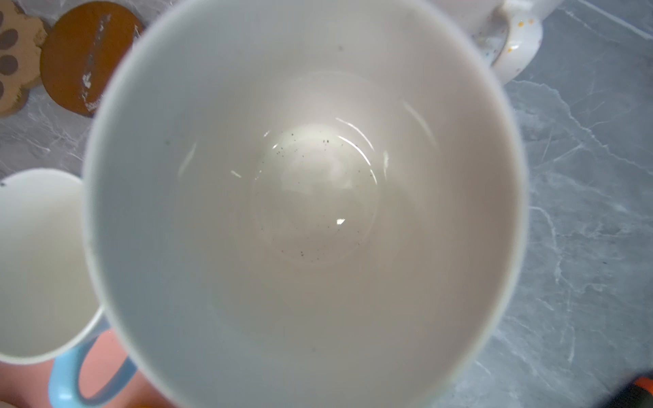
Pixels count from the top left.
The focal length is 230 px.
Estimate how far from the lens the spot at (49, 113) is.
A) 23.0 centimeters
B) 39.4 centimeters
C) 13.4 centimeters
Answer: A
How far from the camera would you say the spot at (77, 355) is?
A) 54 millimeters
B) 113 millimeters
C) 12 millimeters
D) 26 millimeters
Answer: B
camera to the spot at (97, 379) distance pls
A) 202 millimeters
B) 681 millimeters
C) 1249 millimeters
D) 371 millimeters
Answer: A
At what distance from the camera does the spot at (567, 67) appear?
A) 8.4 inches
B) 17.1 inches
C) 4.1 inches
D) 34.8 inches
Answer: A
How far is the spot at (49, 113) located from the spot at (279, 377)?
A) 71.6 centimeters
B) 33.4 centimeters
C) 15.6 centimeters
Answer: B
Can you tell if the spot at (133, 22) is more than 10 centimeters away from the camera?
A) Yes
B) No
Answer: A
